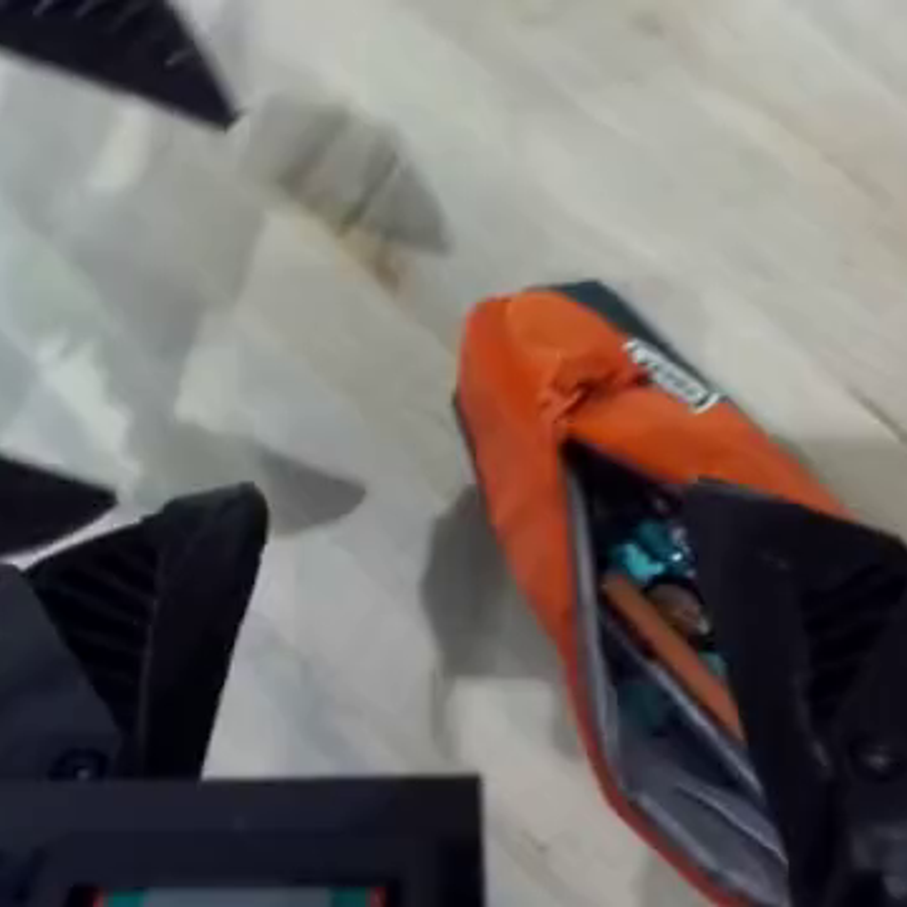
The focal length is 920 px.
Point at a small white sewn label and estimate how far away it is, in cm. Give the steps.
Pixel: (684, 386)
Opposite edges: (625, 344), (709, 404)
Apparent span = √((709 − 625)² + (404 − 344)²) = 103 px
True span ≈ 3.6 cm
Distance = focal length × true span / apparent span = 920 × 3.6 / 103 = 32.2 cm
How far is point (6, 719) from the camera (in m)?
0.118
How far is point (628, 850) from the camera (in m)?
0.355
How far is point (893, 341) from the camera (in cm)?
33.9
